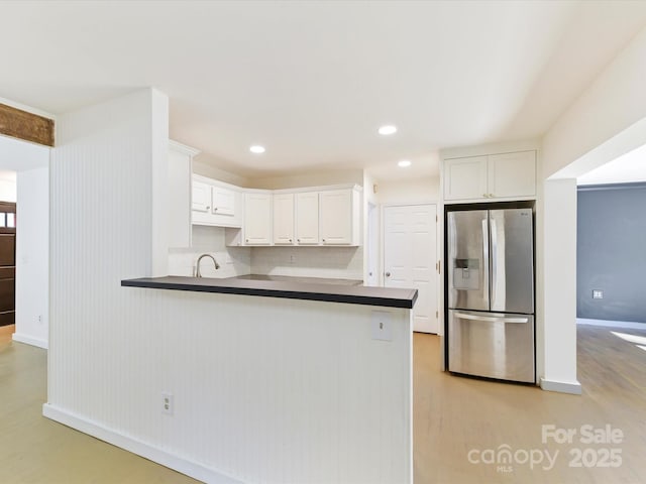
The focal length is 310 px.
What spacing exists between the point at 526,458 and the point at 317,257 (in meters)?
3.07

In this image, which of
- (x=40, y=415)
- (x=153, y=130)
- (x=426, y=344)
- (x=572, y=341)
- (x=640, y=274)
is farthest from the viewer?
(x=640, y=274)

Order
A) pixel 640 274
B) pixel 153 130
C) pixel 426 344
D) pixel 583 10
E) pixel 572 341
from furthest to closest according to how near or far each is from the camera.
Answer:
pixel 640 274 > pixel 426 344 > pixel 572 341 > pixel 153 130 > pixel 583 10

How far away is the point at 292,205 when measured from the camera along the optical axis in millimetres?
4281

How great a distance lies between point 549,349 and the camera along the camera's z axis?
9.80ft

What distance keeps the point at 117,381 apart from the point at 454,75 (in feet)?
9.81

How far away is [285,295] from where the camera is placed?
5.20 ft

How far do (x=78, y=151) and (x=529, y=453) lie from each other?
3.89 m

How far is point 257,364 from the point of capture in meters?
1.70

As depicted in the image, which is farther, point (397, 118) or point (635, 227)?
point (635, 227)

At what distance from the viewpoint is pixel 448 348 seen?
338 centimetres

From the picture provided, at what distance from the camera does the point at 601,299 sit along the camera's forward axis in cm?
543

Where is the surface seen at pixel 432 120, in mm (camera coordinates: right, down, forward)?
(921, -1023, 2580)

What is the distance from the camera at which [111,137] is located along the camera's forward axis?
86.2 inches

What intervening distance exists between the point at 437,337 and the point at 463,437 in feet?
8.39

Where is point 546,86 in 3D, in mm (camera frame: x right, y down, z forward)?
(1482, -1034, 2033)

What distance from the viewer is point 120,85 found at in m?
2.00

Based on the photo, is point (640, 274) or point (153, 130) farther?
point (640, 274)

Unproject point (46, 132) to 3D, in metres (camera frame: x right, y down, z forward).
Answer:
(-2.16, -0.86, 2.39)

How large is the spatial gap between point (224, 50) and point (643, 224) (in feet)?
22.9

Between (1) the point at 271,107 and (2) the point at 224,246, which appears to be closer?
(1) the point at 271,107

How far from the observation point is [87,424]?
7.29 feet

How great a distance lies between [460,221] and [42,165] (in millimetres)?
5277
